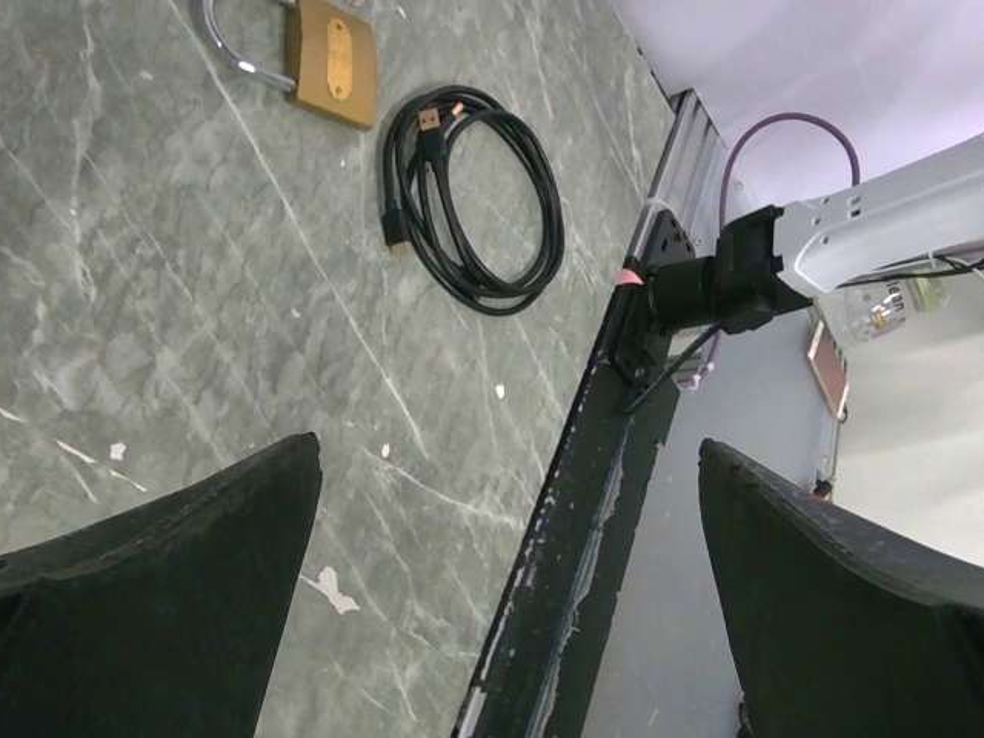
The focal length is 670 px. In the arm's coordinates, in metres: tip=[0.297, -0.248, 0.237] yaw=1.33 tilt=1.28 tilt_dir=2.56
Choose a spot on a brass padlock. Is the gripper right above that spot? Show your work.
Brass padlock: at (326, 80)
Spot straight below the gripper: (155, 487)
Gap right in the image ~ 0.051 m
Gap up in the image ~ 0.230 m
Image right, in the arm's axes = (cos(yaw), sin(yaw)) = (cos(1.33), sin(1.33)) = (0.238, 0.971)
Image up, in the arm's axes = (-sin(yaw), cos(yaw)) = (-0.971, 0.238)
Move = gap right * image right + gap up * image up = 0.051 * (0.238, 0.971) + 0.230 * (-0.971, 0.238) = (-0.211, 0.104) m
New position = tip + move = (0.297, -0.248) + (-0.211, 0.104) = (0.086, -0.144) m
Distance to move = sqrt((-0.211)**2 + 0.104**2) = 0.235 m
Lined up (within 0.02 m)? 0.235 >= 0.02, so no
